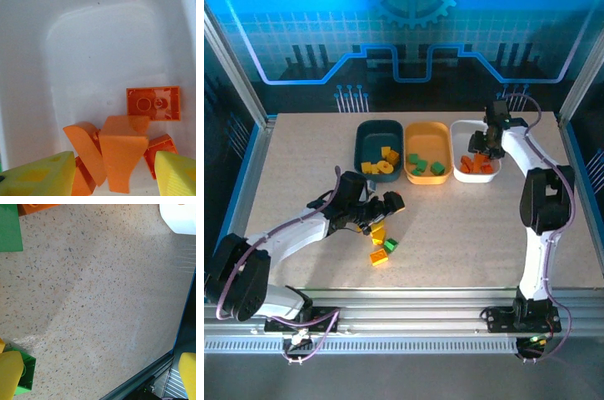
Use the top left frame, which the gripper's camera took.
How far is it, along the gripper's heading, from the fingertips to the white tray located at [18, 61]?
About 0.080 meters
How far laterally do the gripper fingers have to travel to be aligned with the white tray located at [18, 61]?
0.090 meters to the left
